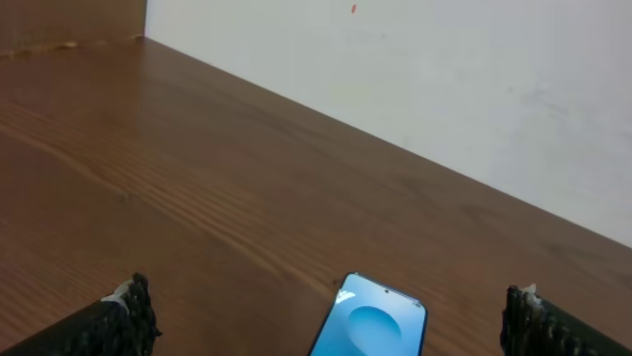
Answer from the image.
Estimate, in the real 3D scene, the distance from the point at (567, 66) to the point at (411, 9). Report lengths in mm. approx. 215 millimeters
Estimate, in the real 3D scene, the distance from the point at (268, 107) to the point at (268, 3). Report lengths in mm. approx. 160 millimeters
Estimate, in the real 3D scene, the distance from the point at (499, 117) to the point at (559, 232). Report lengths in mm. approx. 176 millimeters
Would the point at (268, 107) be more than 1000 millimeters from the camera in this shot? nope
How far does the camera sit from the point at (291, 19) in mm? approx. 607 millimeters
